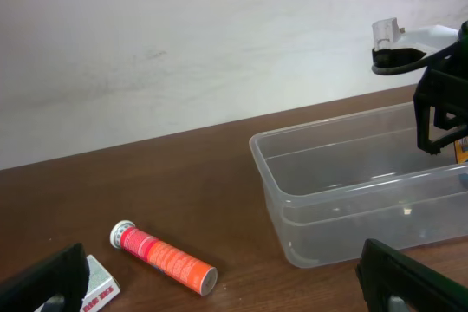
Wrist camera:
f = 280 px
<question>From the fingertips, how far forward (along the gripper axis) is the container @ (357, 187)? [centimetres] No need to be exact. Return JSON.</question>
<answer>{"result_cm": 13}</answer>
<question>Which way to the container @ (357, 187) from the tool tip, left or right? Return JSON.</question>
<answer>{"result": "right"}</answer>
